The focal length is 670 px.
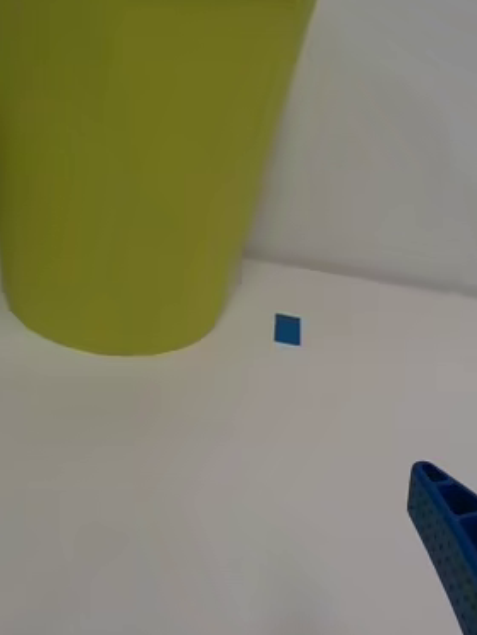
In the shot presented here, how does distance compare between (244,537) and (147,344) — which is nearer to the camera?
(244,537)

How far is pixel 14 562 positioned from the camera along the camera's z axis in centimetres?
28.5

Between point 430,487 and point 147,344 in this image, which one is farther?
point 147,344

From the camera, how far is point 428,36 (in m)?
0.484

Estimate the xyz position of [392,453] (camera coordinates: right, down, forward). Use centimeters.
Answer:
(8.9, 7.9, 39.4)

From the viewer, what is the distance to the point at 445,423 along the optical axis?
1.410 ft

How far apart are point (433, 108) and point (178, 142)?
0.253 metres

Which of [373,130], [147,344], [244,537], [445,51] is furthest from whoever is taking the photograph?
[373,130]

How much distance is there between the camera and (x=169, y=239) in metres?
0.385

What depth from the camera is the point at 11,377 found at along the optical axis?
0.387m

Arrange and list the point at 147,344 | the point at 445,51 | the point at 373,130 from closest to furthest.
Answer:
1. the point at 147,344
2. the point at 445,51
3. the point at 373,130

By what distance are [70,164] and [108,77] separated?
54mm

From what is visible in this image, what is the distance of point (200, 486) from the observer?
1.130ft

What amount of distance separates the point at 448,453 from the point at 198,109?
9.66 inches

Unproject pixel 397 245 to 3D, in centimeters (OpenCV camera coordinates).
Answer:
(13.5, -6.2, 57.7)

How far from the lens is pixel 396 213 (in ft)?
1.837

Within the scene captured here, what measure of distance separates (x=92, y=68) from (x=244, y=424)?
0.692 ft

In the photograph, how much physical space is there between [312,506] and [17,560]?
14.7 centimetres

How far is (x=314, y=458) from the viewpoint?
1.241 feet

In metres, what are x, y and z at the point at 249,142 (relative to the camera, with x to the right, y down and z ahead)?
(0.006, -0.099, 0.375)

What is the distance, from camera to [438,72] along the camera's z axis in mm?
497

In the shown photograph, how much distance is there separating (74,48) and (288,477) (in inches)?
9.64

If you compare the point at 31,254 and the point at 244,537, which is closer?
the point at 244,537
